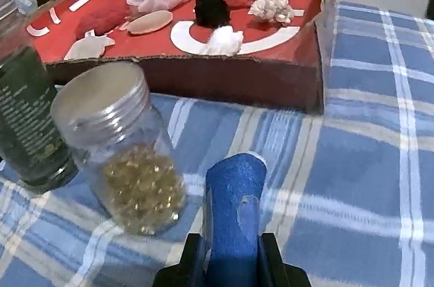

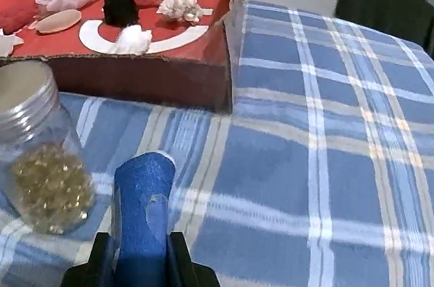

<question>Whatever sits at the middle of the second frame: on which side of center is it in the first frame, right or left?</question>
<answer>right</answer>
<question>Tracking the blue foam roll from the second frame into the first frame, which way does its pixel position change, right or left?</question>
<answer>right</answer>
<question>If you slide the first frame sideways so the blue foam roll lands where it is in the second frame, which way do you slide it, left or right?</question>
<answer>left</answer>
